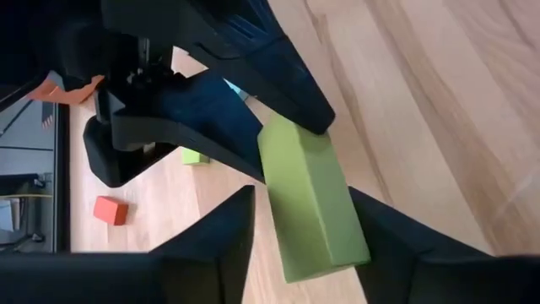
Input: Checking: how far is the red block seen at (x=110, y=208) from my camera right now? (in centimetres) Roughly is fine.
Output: About 37 centimetres.
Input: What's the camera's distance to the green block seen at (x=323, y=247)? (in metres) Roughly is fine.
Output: Maybe 0.07 metres.
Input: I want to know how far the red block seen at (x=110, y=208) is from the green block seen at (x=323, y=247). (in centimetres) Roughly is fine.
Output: That's roughly 38 centimetres.
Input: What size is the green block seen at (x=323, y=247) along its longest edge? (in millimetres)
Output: 46 millimetres or so.
